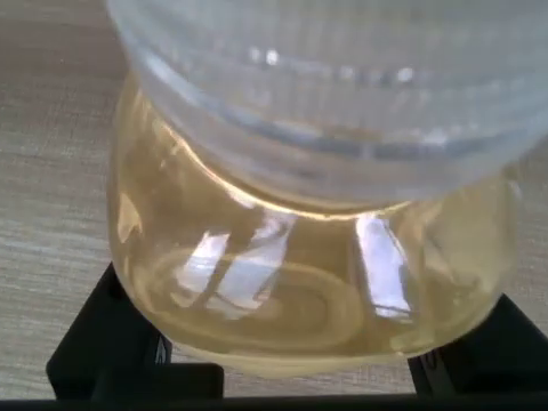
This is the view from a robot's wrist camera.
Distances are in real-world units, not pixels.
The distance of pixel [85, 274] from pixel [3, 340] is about 52 mm.
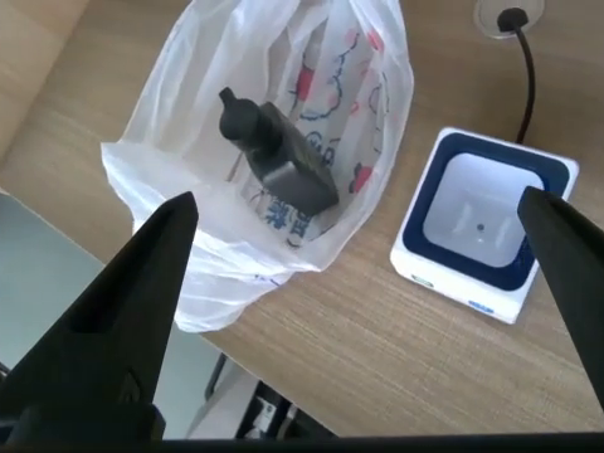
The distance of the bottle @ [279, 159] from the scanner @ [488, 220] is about 152 mm.
